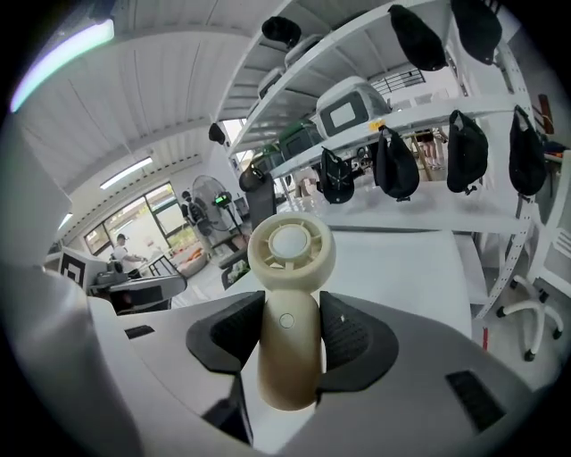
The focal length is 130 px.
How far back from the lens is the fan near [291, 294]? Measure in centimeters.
about 9 centimeters

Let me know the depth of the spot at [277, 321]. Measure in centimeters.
about 8 centimeters

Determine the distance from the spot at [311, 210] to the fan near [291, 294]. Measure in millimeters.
about 980 millimeters

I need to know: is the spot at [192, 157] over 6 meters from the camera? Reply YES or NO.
NO

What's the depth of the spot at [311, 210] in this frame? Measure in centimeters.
about 104 centimeters

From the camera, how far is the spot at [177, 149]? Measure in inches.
about 100 inches

